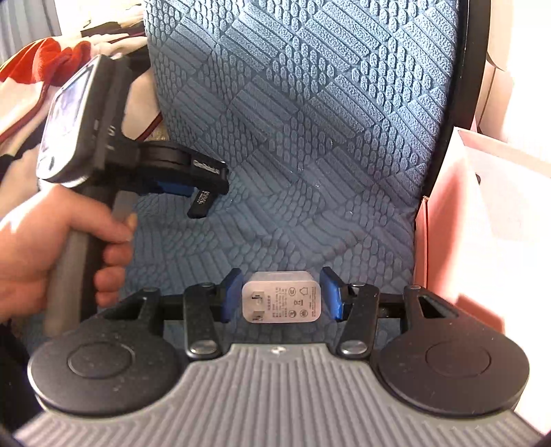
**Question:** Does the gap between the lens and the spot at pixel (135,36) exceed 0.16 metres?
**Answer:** Yes.

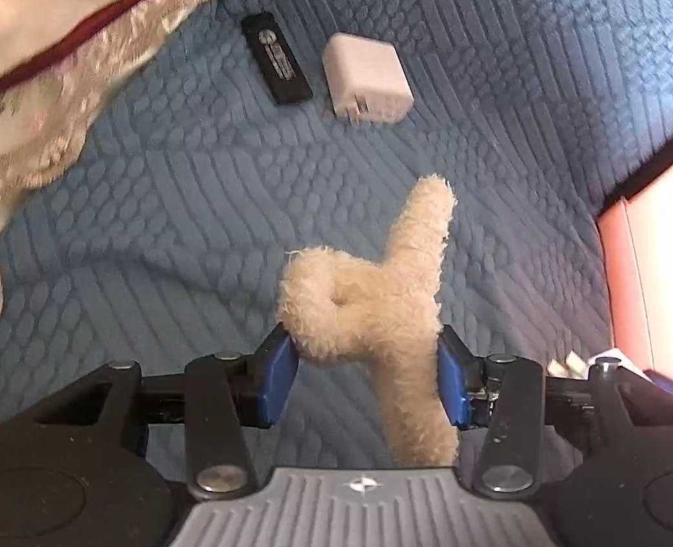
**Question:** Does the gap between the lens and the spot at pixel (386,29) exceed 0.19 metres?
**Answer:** Yes.

